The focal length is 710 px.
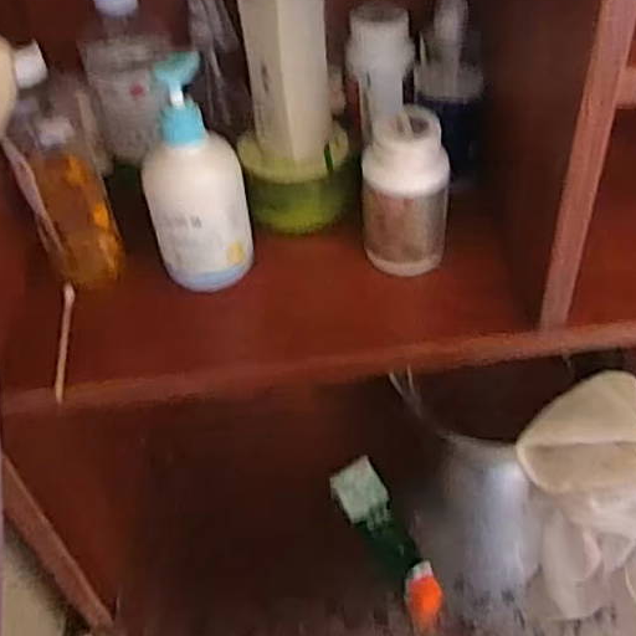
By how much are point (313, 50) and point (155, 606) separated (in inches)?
20.92

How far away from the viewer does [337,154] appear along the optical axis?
1.816 feet

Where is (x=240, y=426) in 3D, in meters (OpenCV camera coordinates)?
(-0.084, 0.115, 0.877)

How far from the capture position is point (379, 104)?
0.567m

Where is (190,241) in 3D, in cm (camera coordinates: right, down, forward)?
(-8.4, -5.7, 49.4)

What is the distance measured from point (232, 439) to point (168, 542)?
0.455 feet

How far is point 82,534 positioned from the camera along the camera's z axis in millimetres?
722

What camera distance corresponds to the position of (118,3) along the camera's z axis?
510 mm

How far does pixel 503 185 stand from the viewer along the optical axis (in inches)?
21.97

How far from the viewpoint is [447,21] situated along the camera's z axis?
49.7cm

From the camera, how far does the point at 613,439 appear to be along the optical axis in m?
0.320

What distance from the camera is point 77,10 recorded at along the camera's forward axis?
0.543 metres

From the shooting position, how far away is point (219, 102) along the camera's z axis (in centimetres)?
59.0

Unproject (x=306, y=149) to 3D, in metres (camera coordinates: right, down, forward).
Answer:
(-0.008, -0.135, 0.544)

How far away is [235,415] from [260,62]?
0.480 m

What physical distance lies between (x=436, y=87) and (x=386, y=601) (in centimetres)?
48.1
